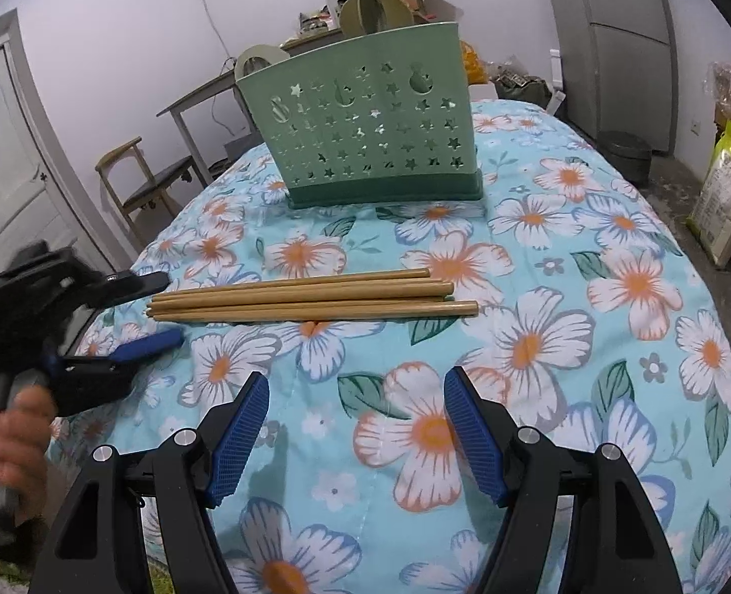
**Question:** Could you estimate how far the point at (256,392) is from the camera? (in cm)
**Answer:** 10.5

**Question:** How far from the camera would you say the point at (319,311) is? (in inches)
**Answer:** 6.7

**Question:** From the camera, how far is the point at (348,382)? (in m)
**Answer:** 0.140

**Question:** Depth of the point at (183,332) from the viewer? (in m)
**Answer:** 0.191

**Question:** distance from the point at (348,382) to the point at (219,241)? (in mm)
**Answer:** 192

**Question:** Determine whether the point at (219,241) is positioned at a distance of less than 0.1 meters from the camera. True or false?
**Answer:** false

